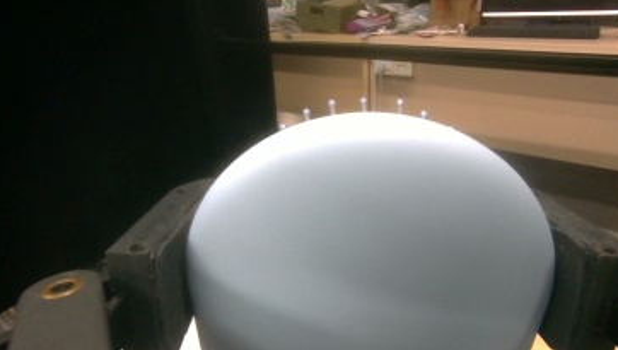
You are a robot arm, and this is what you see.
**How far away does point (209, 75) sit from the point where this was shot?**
140.4 centimeters.

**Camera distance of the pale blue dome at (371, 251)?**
6.7 centimeters.

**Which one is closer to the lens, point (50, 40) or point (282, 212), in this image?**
Point (282, 212).

